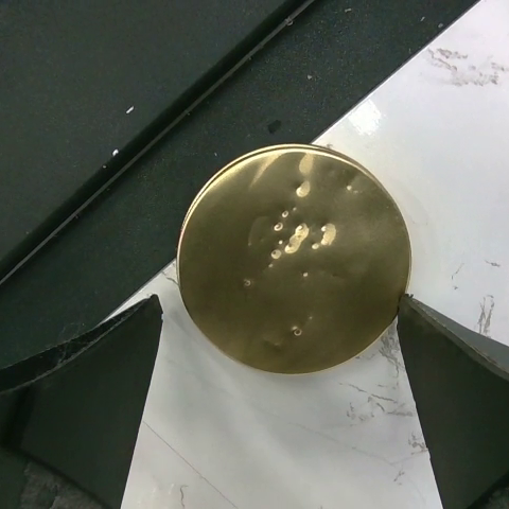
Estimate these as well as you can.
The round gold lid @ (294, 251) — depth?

0.145 metres.

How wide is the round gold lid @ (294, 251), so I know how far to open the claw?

0.083 metres.

